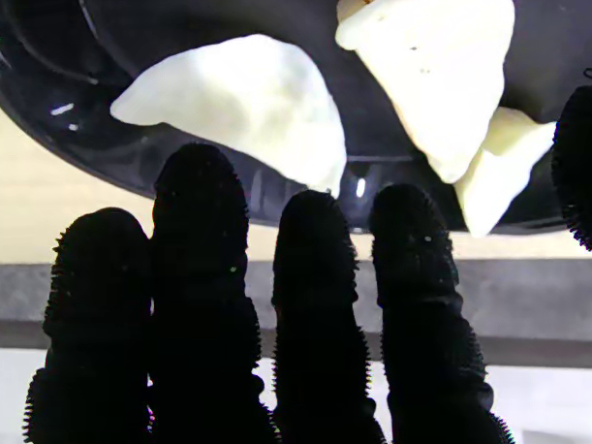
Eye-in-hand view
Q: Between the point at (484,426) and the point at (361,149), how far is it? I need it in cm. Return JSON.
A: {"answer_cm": 14.5}
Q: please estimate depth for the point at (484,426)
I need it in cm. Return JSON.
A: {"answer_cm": 10.4}
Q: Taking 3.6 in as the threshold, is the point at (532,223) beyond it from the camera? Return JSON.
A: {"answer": true}
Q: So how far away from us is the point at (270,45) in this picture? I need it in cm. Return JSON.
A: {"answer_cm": 15.2}
